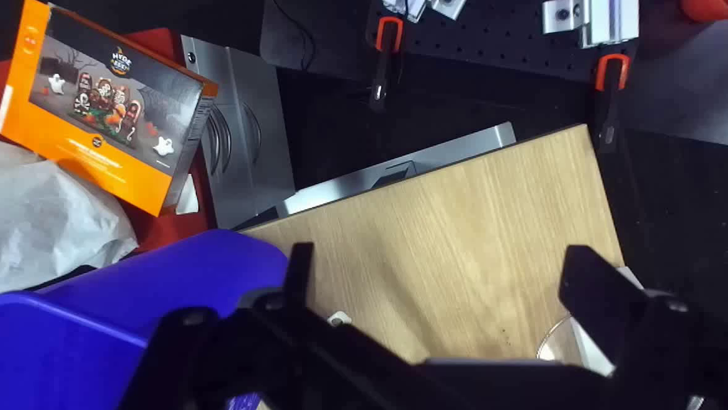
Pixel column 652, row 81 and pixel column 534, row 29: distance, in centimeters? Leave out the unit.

14.8

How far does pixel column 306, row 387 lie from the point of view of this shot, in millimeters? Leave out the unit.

97

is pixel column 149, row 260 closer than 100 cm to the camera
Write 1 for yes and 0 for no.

1

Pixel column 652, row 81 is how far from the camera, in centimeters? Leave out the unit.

52.9

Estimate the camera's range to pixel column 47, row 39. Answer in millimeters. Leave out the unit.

782

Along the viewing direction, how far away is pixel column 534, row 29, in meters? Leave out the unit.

0.533

